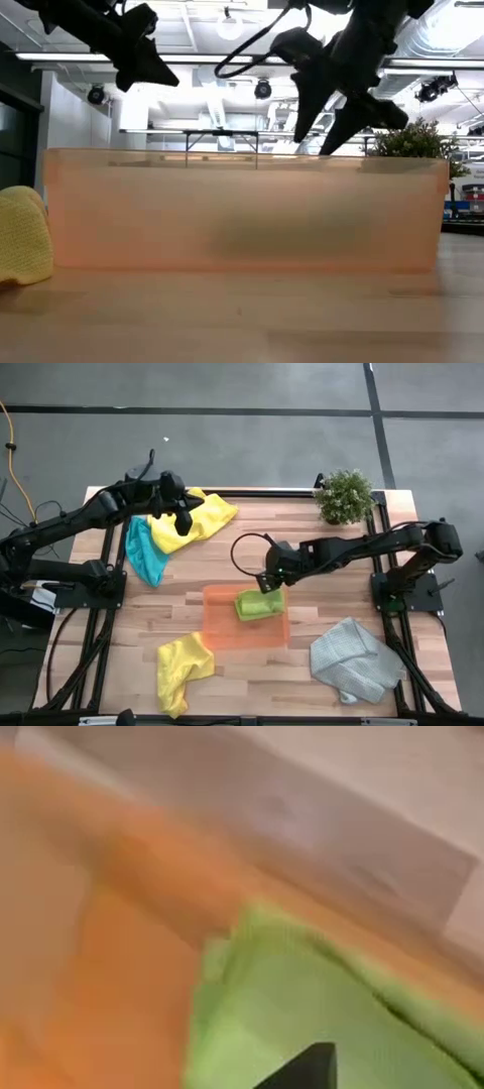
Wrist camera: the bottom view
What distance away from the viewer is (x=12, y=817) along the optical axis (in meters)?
0.327

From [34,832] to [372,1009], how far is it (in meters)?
0.192

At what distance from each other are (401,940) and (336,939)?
0.024 metres

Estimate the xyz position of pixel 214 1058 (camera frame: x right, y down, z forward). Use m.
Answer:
(-0.009, 0.056, 0.229)

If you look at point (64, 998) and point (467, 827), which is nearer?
point (467, 827)

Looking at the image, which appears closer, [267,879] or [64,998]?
[267,879]

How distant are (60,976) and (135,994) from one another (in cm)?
4.5

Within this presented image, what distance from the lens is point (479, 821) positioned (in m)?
0.201

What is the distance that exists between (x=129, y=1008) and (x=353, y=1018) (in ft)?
0.391

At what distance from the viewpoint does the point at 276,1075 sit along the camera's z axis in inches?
3.44

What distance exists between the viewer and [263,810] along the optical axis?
0.820 ft

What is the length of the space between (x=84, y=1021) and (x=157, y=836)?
0.093 meters

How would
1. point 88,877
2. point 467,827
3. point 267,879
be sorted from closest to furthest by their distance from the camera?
point 467,827, point 267,879, point 88,877

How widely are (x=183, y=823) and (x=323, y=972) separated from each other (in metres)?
0.099

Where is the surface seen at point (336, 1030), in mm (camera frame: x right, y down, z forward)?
(32, 42, 205)

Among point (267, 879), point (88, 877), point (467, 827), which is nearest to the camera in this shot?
point (467, 827)

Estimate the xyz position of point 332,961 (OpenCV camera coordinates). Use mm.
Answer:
(31, 19, 209)

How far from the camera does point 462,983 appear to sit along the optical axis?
0.202 meters

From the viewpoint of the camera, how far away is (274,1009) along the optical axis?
0.217 m

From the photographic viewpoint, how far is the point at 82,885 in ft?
0.987

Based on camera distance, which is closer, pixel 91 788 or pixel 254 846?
pixel 254 846

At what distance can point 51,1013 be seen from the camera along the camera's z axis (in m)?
0.311

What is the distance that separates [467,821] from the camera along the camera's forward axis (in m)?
0.203
